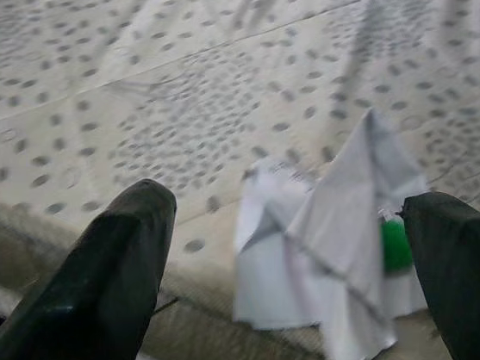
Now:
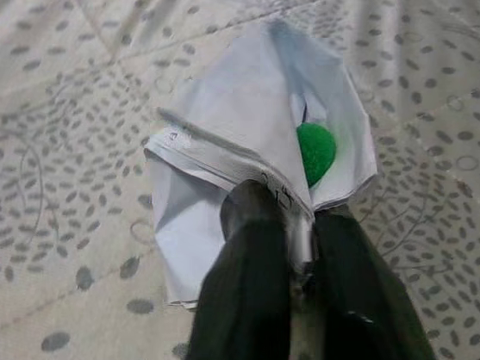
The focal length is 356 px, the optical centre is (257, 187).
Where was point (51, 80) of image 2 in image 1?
[182, 58]
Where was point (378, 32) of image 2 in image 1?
[466, 13]
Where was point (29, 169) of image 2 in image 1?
[170, 124]
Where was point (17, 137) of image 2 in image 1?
[161, 100]
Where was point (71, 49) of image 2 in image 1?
[197, 33]
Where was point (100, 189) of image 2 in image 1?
[223, 141]
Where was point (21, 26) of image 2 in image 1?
[158, 16]
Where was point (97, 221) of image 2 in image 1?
[222, 164]
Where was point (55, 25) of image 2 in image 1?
[184, 14]
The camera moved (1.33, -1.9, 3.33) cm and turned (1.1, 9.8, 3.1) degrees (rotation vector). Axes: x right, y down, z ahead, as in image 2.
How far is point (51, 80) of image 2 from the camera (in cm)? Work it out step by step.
Match in image 1: (182, 58)
Lens distortion: small
Without the rotation = (182, 58) rotated by (-1.1, -9.8, -3.1) degrees = (109, 65)
Shift in x = 109 − 51 = 58 px
Pixels from centre = 109 − 257 = -148 px
Depth = (focal length × move right − pixels from centre × move ahead) ÷ shift = (356 × 1.33 − (-148) × 3.33) ÷ 58 = (473.48 − (-492.84)) ÷ 58 = 966.32 ÷ 58 = 16.7 cm
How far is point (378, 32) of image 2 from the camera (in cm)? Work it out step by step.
Match in image 1: (466, 13)
Lens distortion: small
Without the rotation = (466, 13) rotated by (-1.1, -9.8, -3.1) degrees = (381, 26)
Shift in y = 26 − 32 = -6 px, too small to triangulate
Depth ≈ 20.5 cm
